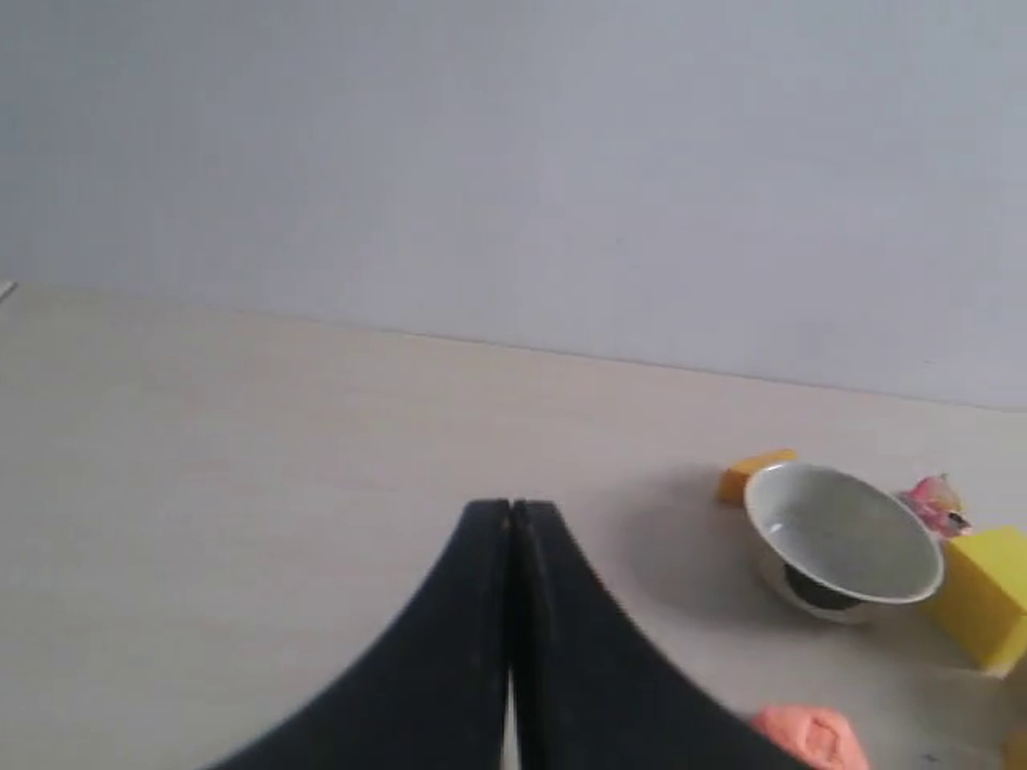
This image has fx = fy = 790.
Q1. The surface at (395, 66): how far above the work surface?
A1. About 0.244 m

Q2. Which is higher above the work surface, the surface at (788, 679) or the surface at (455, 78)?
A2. The surface at (455, 78)

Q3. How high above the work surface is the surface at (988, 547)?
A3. About 0.057 m

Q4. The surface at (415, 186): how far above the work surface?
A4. About 0.148 m

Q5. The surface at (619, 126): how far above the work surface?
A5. About 0.224 m

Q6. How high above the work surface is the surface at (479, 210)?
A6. About 0.135 m

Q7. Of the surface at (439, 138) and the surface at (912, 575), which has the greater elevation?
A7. The surface at (439, 138)

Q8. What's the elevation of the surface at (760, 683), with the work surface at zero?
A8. About 0.000 m

